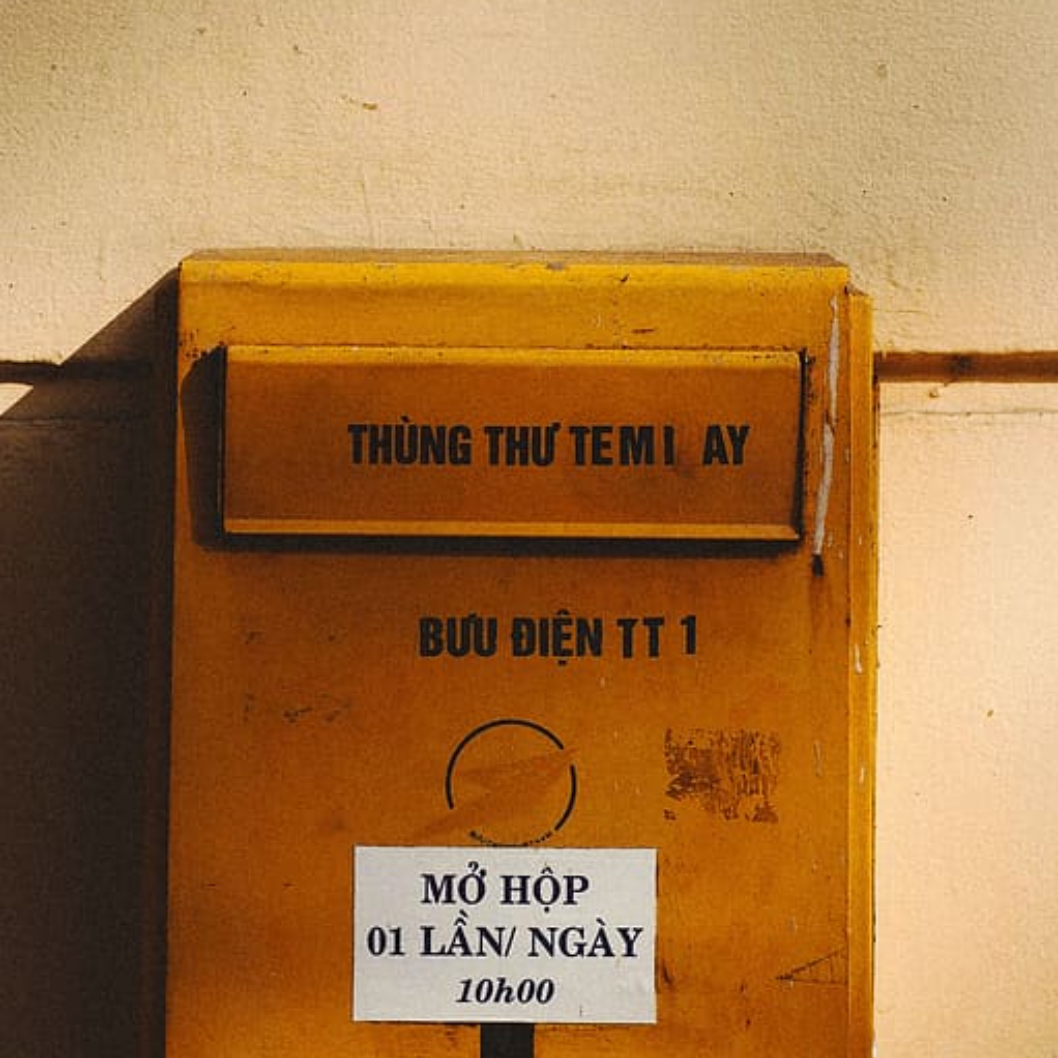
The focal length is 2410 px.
What distance separates the white paper label at (504, 932) from the camera (centimeters)? Reply in plain English.
Answer:
100.1 cm.
What's the spatial distance between the mailbox lid at (514, 446) and pixel (191, 816) (centimeters)? Reply in plain English.
Answer:
I'd say 20.7 cm.
Is pixel (762, 647) less than 50 cm from the camera?
Answer:
No.
Estimate, in the real 3D scene, the distance from the white paper label at (504, 932) to the yellow mailbox at (520, 748). Answer in centimeters. Reply in plain English.
Answer:
Roughly 7.6 cm.
Need depth of the yellow mailbox at (520, 748) from the camera. Answer in centimeters. Reply in plain English.
Answer:
101.0 cm, roughly.
Give the depth of pixel (212, 429) relative to the camera. Answer in centimeters. Reply in plain English.
Answer:
101.3 cm or so.
